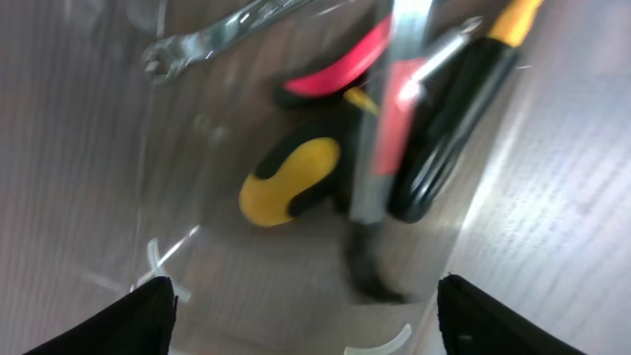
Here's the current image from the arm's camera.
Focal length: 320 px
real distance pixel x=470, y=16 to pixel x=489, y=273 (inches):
5
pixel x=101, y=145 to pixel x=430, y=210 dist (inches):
7
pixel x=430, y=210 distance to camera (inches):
6
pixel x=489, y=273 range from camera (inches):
6
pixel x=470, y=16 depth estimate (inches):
5
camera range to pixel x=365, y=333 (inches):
7
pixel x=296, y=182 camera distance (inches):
6
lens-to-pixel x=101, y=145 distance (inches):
7
